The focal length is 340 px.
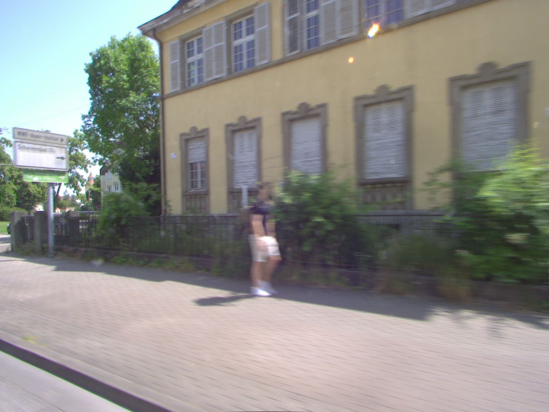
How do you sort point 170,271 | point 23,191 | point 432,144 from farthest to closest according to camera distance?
point 23,191, point 432,144, point 170,271

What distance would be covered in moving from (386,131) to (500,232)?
4909 mm

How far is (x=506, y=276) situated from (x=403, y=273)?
1408 millimetres

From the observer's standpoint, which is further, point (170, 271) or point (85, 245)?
point (85, 245)

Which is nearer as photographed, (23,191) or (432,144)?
(432,144)

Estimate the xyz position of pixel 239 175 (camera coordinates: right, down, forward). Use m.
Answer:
(-1.27, -1.04, 12.11)

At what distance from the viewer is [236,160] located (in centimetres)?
1219

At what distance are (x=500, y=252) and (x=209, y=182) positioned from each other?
31.9 ft

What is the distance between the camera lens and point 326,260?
6.25 meters

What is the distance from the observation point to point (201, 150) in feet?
43.3

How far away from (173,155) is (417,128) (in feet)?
30.5

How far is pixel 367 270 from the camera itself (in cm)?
604

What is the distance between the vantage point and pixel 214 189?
12.6 meters

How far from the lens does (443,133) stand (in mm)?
8522

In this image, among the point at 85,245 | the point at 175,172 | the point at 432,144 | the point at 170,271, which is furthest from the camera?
the point at 175,172

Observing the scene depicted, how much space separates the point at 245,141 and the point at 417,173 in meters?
5.90

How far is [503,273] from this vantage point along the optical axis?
4976 millimetres

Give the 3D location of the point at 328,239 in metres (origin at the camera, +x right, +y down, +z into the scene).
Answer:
(1.09, 0.65, 6.82)

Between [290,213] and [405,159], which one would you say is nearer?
[290,213]

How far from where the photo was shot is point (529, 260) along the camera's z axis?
4891 millimetres

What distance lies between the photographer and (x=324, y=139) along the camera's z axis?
10240mm

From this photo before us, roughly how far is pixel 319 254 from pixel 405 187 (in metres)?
3.82

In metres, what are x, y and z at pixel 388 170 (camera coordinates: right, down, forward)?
(3.13, -0.93, 9.35)
